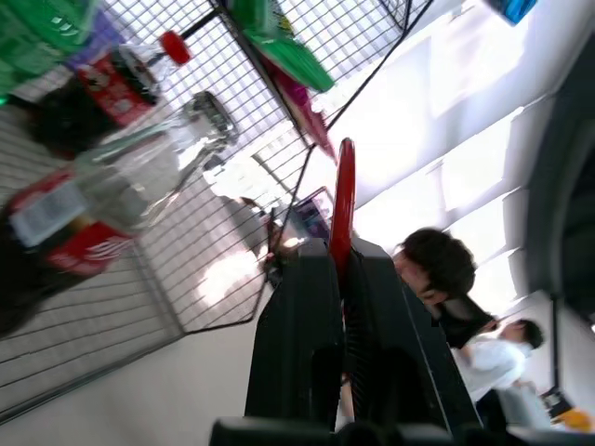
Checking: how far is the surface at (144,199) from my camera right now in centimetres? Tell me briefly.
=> Its depth is about 17.4 centimetres.
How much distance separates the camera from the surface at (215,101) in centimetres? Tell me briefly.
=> The depth is 18.4 centimetres.
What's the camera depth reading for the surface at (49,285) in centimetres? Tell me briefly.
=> The camera is 17.9 centimetres from the surface at (49,285).
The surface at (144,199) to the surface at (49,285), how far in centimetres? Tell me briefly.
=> 6.6 centimetres or so.
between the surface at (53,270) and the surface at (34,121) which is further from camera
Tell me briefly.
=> The surface at (34,121) is more distant.
